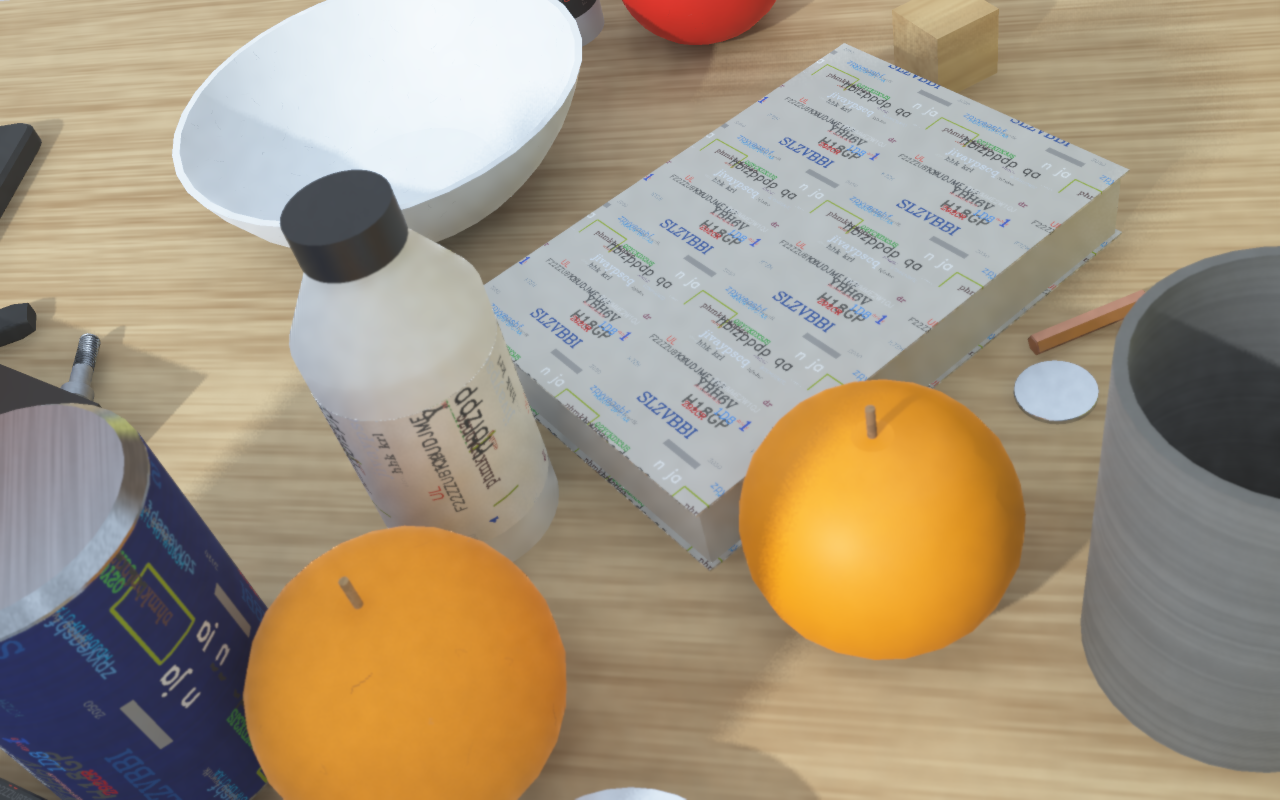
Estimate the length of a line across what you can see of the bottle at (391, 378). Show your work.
Actual size ≈ 5.4 cm
Edges: (320, 407), (502, 335)
Size in pixels = √((502 - 320)² + (407 - 335)²) = 196 px
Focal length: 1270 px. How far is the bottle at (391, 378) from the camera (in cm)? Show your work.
Distance = focal length × actual size / size in pixels = 1270 × 5.4 / 196 = 35.0 cm
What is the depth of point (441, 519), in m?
0.377
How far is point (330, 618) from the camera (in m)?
0.303
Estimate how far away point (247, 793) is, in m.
0.354
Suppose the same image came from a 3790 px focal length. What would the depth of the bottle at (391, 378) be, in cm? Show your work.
Distance = focal length × actual size / size in pixels = 3790 × 5.4 / 196 = 104.4 cm
